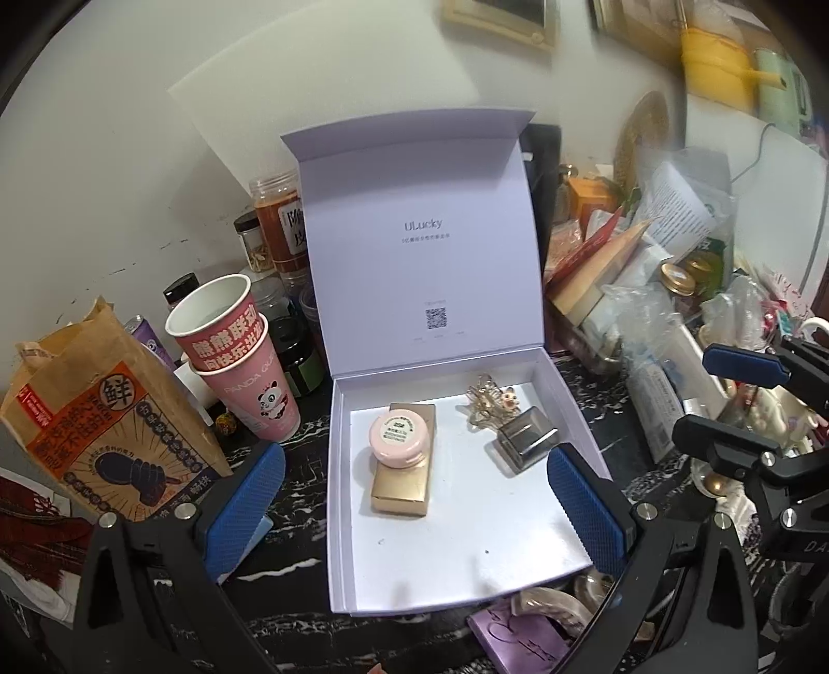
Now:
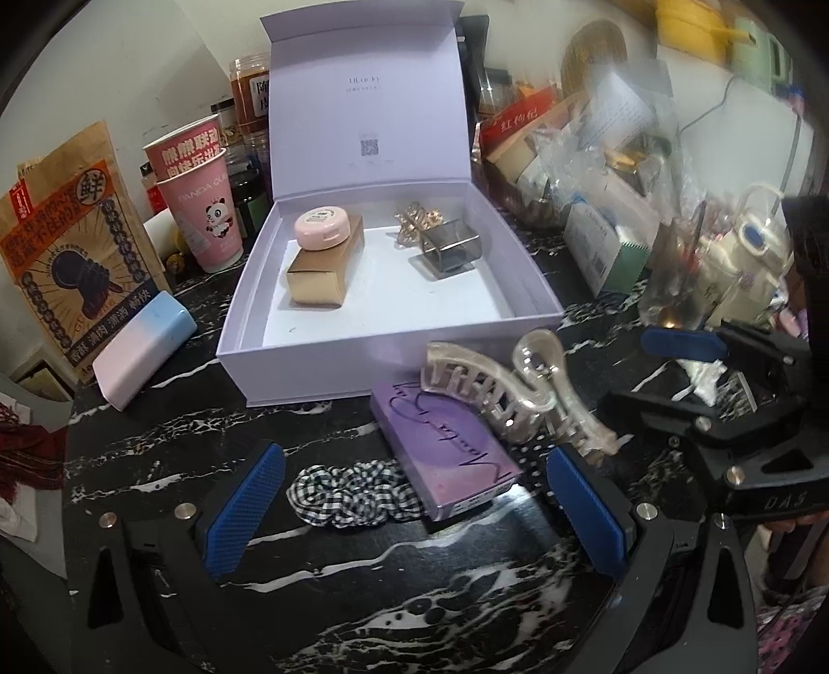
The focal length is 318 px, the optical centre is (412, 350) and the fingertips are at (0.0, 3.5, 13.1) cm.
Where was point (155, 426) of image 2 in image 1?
[253, 619]
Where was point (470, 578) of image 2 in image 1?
out of view
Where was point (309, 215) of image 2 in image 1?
[384, 426]
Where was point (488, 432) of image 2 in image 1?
[562, 639]
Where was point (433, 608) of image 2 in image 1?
out of view
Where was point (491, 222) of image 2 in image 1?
[564, 401]
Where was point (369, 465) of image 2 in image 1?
[469, 667]
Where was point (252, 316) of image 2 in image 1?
[343, 542]
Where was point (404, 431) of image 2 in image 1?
[501, 651]
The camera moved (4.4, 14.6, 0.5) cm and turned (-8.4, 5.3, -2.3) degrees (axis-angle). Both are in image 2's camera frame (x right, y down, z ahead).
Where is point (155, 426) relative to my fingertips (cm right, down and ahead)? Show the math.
Same point in image 1: (253, 619)
Lens distortion: too large to triangulate
Estimated depth: about 19.5 cm
Right of the camera: about -21.5 cm
Down from the camera: about 6.3 cm
From the fingertips = (right, down, depth) - fingertips = (-21.5, 6.3, 19.5) - (0.0, 3.5, 13.1) = (-21.5, 2.8, 6.4) cm
Between the fingers? no
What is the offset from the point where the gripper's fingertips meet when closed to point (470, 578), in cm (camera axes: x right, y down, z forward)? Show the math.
Same point in image 1: out of view, so can't triangulate
Estimated depth: about 14.3 cm
Right of the camera: about 3.2 cm
Down from the camera: about 12.8 cm
From the fingertips = (right, down, depth) - fingertips = (3.2, 12.8, 14.3) - (0.0, 3.5, 13.1) = (3.2, 9.3, 1.2) cm
Between the fingers? no
